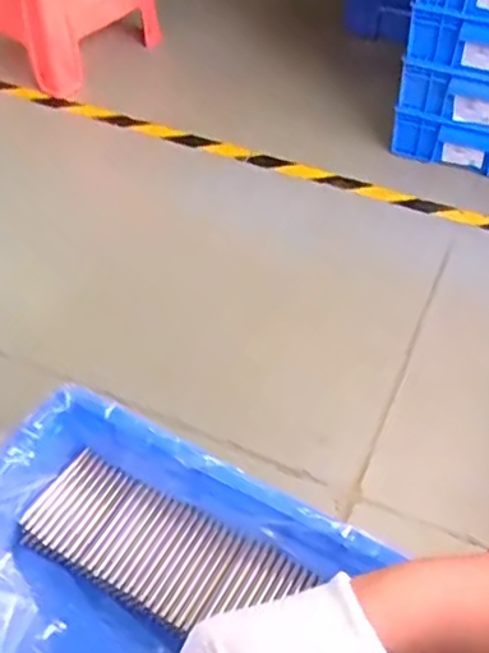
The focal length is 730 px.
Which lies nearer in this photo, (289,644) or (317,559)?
(289,644)

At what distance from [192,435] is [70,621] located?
39.4 centimetres

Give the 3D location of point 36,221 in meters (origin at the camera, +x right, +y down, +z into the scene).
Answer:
(-0.343, -0.174, 1.228)

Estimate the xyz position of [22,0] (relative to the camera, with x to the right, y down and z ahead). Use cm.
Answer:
(-42.9, -63.1, 142.1)

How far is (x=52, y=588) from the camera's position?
0.684m

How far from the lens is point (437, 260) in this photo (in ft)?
4.097

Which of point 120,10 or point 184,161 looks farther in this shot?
point 120,10

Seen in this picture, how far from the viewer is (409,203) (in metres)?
1.299

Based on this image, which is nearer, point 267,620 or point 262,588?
point 267,620

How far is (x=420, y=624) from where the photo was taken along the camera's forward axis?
0.334 metres

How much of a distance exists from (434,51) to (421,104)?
0.111 metres

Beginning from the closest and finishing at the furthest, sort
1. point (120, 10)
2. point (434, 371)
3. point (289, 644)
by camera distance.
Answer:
point (289, 644) → point (434, 371) → point (120, 10)

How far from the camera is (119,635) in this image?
0.659 metres

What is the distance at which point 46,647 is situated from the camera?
0.646m

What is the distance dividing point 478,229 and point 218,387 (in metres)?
0.582

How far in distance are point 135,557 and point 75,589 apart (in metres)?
0.063

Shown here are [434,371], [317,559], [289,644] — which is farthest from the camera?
[434,371]

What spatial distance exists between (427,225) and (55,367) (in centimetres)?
66.9

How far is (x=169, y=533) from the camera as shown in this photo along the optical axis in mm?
689

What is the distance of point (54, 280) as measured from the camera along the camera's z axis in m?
1.134

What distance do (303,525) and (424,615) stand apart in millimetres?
281

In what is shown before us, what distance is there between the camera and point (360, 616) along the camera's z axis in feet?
1.066

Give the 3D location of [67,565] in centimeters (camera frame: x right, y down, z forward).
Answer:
(-15.9, 21.5, 68.3)
